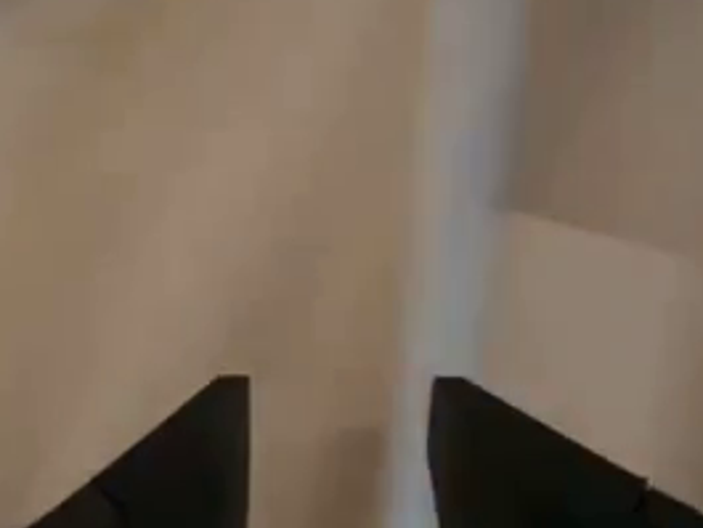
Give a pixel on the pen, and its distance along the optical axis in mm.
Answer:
(452,269), 173 mm

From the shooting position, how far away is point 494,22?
18.4 cm

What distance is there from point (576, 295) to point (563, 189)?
0.070 ft

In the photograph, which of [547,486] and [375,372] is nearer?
[547,486]

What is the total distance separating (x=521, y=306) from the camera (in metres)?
0.170

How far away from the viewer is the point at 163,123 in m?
0.188

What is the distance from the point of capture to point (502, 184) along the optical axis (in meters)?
0.176

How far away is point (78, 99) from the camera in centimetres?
19.3

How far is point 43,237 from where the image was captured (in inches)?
7.31

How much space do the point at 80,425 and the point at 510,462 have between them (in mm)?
119

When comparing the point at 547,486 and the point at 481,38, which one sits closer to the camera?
the point at 547,486

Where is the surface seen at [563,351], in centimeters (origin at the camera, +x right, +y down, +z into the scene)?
(4.0, 1.7, 16.7)

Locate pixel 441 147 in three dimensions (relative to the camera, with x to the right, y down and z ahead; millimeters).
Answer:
(18, -24, 179)

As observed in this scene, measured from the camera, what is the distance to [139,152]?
18.8cm

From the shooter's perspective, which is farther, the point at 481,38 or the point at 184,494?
the point at 481,38

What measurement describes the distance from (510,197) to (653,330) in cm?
3.7

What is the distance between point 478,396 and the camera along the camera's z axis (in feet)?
0.326

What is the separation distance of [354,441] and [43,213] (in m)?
0.085
